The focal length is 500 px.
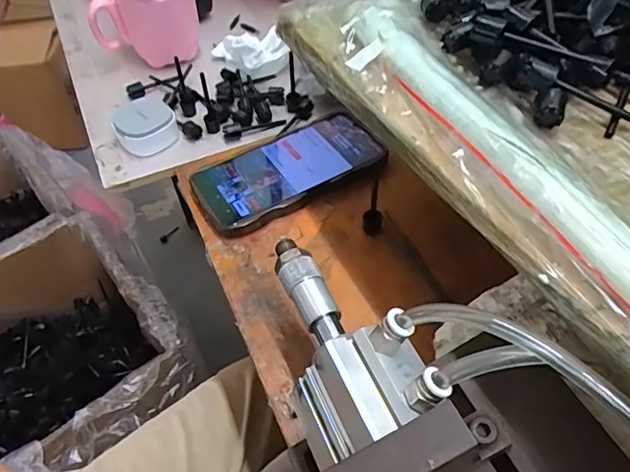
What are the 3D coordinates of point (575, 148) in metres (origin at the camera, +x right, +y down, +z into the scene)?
(0.131, -0.044, 0.255)

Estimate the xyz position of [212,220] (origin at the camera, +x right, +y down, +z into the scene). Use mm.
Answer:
(-85, -12, 408)

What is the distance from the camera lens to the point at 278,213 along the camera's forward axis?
406 millimetres

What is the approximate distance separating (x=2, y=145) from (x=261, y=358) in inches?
32.44

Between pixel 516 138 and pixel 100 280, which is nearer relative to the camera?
pixel 516 138

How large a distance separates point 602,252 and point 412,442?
106mm

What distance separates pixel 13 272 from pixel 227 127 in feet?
1.614

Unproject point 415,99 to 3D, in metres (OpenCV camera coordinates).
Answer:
(0.056, -0.076, 0.278)

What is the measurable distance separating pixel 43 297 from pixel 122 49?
0.472m

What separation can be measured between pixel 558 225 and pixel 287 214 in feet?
0.765

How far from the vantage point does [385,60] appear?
297 millimetres

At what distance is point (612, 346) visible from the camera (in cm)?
19.2

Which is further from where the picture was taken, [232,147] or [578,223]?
[232,147]

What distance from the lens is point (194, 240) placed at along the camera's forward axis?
1299 mm

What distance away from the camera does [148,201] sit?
135.3 centimetres

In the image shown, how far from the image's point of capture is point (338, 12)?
13.28 inches

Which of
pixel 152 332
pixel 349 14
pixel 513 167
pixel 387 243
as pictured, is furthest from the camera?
pixel 152 332

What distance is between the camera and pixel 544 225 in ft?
0.705

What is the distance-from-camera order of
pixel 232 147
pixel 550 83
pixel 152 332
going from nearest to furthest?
pixel 550 83 < pixel 232 147 < pixel 152 332

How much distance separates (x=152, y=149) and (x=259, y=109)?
0.359 ft

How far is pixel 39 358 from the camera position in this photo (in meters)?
0.746

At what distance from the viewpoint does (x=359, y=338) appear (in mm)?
242

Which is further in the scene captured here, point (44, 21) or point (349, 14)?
point (44, 21)
